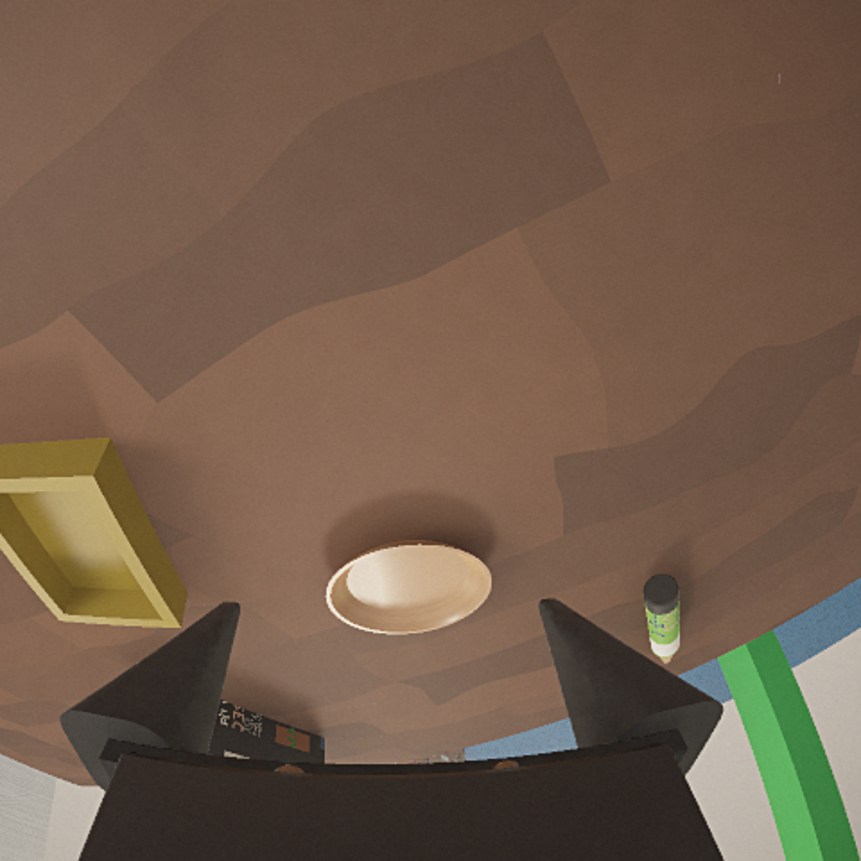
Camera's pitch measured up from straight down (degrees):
41 deg
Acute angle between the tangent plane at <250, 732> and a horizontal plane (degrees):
90 deg
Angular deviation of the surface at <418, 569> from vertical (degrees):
90 deg
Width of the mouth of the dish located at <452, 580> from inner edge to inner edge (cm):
6cm
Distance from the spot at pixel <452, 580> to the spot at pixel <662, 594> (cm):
11cm
